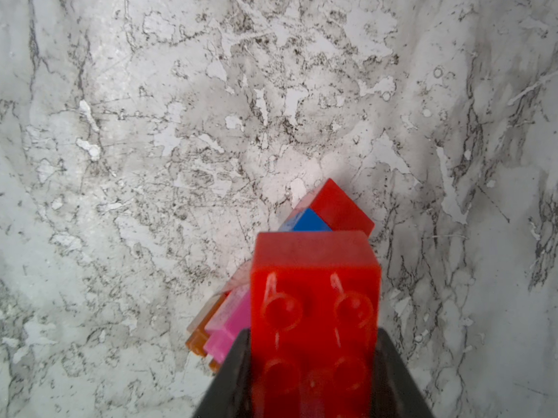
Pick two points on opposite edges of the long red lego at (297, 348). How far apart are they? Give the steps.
Actual size ≈ 3.1 cm
Edges: (251, 348), (374, 348)
Size in the image = 374 - 251 = 123 px
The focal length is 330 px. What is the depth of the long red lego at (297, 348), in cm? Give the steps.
Distance = focal length * actual size / size in the image = 330 * 3.1 / 123 = 8.3 cm
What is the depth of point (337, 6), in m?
0.169
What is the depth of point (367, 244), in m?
0.091
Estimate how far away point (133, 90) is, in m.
0.163
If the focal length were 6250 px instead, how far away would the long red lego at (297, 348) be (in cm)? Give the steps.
Distance = focal length * actual size / size in the image = 6250 * 3.1 / 123 = 157.5 cm
